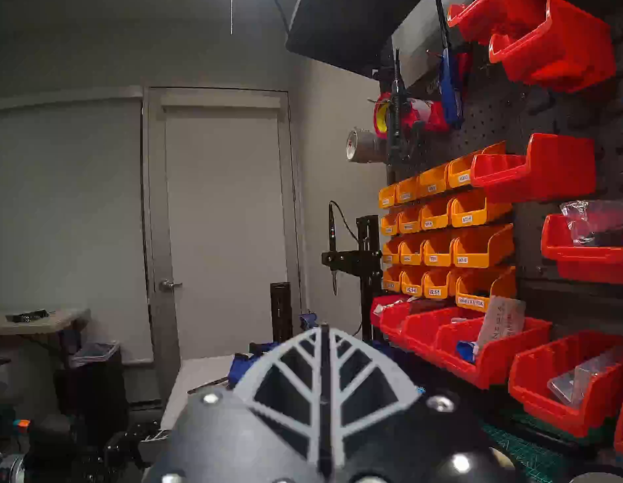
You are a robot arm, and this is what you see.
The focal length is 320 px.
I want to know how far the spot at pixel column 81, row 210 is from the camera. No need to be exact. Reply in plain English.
The range from the camera to the spot at pixel column 81, row 210 is 2.2 metres.
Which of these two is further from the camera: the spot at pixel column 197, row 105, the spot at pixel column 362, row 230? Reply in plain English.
Between the spot at pixel column 197, row 105 and the spot at pixel column 362, row 230, the more distant from the lens is the spot at pixel column 197, row 105.
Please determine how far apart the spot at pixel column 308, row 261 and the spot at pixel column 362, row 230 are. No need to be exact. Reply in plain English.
The straight-line distance between the spot at pixel column 308, row 261 and the spot at pixel column 362, row 230 is 1.6 metres.
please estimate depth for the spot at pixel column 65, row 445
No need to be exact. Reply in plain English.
The camera is separated from the spot at pixel column 65, row 445 by 0.2 metres.
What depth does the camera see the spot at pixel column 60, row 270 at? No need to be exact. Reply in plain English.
The estimated depth of the spot at pixel column 60, row 270 from the camera is 2.1 metres.
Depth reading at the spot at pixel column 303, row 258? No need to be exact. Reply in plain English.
The camera is separated from the spot at pixel column 303, row 258 by 2.5 metres.
